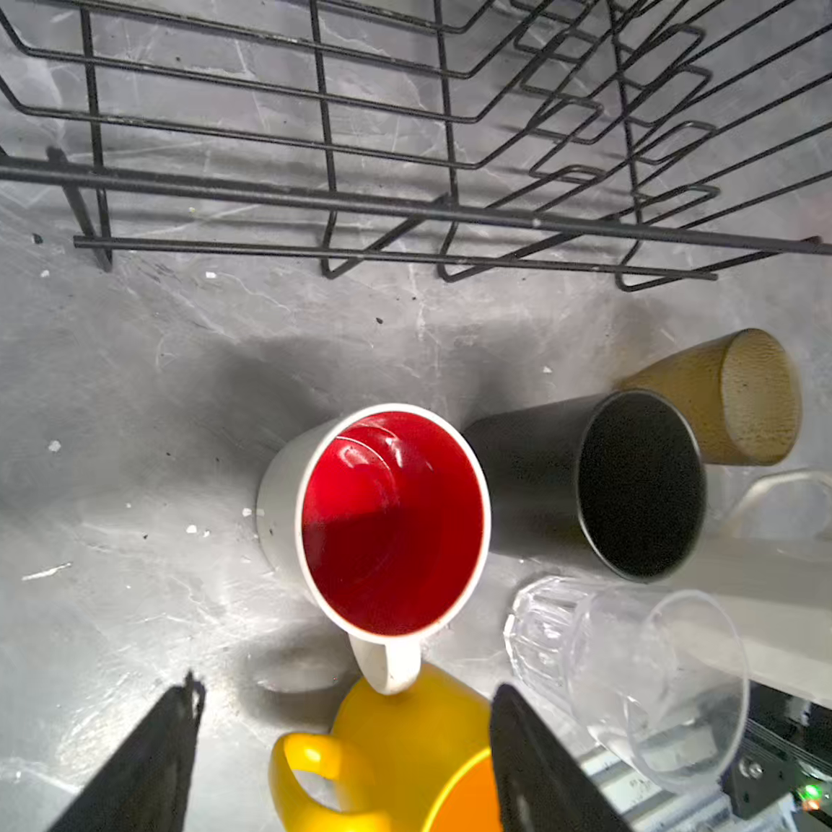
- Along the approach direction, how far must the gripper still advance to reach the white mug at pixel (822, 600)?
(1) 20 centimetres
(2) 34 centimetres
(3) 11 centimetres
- (3) 11 centimetres
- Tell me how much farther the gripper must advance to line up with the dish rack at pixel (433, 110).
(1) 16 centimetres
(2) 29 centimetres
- (2) 29 centimetres
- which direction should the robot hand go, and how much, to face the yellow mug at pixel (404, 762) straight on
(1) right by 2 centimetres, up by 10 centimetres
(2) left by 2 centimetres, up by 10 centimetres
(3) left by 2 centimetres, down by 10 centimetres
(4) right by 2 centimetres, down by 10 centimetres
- (4) right by 2 centimetres, down by 10 centimetres
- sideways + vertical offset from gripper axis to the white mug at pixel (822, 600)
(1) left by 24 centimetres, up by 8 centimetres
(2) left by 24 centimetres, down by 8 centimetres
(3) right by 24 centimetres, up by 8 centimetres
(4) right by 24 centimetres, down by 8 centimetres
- (4) right by 24 centimetres, down by 8 centimetres
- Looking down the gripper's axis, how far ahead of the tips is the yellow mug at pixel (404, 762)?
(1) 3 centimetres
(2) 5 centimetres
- (2) 5 centimetres
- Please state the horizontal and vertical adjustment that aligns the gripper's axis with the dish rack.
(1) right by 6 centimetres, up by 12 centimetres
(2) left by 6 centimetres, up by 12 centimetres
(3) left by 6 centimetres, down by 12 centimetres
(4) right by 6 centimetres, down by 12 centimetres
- (1) right by 6 centimetres, up by 12 centimetres
